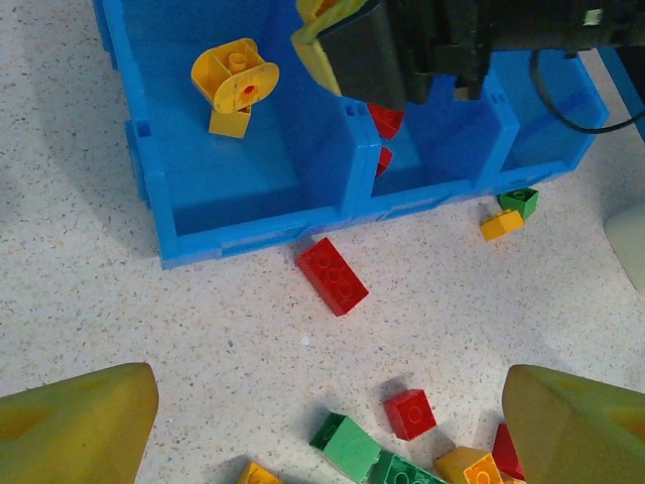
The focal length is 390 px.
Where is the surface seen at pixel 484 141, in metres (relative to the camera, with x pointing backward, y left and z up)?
(-0.364, -0.151, 0.093)

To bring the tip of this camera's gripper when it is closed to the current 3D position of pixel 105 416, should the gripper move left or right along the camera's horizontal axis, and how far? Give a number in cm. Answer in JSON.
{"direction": "left", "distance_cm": 4.3}

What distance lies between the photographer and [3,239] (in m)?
0.28

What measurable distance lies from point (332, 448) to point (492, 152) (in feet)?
0.94

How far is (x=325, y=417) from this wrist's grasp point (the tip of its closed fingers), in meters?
0.26

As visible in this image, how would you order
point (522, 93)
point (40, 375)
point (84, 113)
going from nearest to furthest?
point (40, 375)
point (84, 113)
point (522, 93)

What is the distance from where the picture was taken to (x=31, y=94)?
1.054 ft

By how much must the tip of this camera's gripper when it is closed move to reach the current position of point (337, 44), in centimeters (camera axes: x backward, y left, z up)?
(-9.7, -0.6, 13.0)

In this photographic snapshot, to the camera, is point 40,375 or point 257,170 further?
point 257,170

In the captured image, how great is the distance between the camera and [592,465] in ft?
0.21

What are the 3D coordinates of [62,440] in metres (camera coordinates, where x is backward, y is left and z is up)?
(-0.062, 0.042, -0.032)

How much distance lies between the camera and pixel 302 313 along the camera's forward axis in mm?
346

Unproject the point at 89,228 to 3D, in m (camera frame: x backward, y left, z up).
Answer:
(-0.306, 0.183, 0.010)

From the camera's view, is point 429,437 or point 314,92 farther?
point 429,437

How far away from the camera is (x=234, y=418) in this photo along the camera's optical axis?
0.988ft

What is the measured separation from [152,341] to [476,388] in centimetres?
30.2

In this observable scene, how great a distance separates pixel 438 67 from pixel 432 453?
1.055 ft

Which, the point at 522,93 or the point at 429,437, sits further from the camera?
the point at 522,93

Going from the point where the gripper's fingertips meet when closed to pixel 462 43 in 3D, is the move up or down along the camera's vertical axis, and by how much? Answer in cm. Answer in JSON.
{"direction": "up", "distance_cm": 11.8}

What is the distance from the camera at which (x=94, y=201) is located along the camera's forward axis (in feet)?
1.03

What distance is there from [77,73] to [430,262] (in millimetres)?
376

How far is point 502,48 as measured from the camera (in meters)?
0.18

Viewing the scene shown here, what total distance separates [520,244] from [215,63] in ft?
1.27

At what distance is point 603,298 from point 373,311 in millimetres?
326

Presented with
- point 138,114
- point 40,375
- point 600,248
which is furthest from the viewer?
point 600,248

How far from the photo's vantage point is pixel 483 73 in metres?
0.19

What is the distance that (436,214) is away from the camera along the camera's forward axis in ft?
1.42
